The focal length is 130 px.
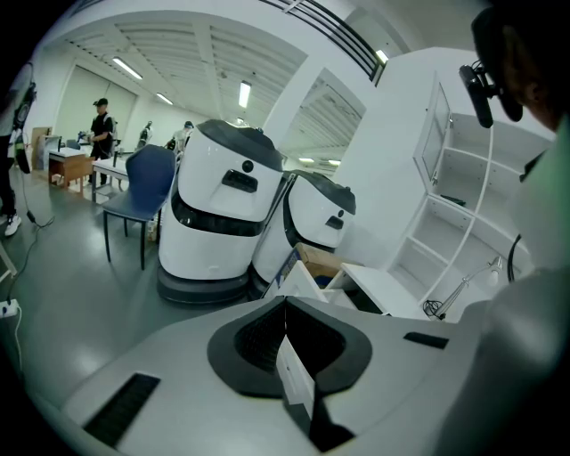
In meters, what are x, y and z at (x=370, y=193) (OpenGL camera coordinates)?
(0.770, 0.323, -1.048)

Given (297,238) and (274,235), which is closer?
(297,238)

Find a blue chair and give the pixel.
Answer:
[147,183]

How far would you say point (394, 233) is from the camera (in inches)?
31.60

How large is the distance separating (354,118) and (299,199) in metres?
2.250

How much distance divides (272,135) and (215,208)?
1025 millimetres

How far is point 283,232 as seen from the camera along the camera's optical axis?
0.856 m

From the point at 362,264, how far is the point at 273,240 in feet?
2.120

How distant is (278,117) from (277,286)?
1445mm

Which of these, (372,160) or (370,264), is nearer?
(370,264)

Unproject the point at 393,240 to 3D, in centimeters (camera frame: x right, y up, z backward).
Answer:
(78.3, -7.1, -79.8)

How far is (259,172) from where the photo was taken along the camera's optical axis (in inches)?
22.80

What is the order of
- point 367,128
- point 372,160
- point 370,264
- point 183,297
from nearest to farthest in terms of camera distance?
point 183,297
point 370,264
point 372,160
point 367,128

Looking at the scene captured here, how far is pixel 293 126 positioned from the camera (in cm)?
312.8

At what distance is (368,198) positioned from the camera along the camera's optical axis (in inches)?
41.54

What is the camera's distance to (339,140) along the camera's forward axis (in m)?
2.780

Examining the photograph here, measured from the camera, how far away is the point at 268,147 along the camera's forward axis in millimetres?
550

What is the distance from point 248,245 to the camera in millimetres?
771
